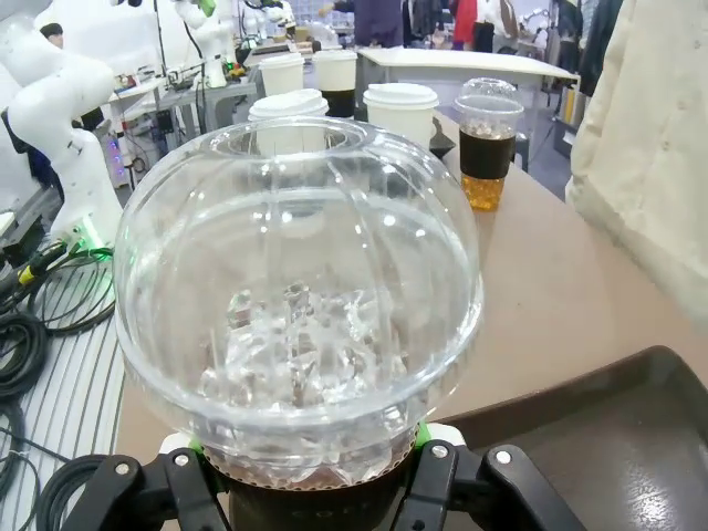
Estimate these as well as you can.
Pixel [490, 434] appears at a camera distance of 0.261m.
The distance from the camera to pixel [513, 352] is 0.336m.
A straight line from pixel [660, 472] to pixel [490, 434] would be 0.152m long.
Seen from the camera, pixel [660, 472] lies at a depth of 0.217m.
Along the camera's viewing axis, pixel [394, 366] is 0.087m out.
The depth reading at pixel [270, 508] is 0.095m.
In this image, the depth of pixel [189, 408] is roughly 0.077m.
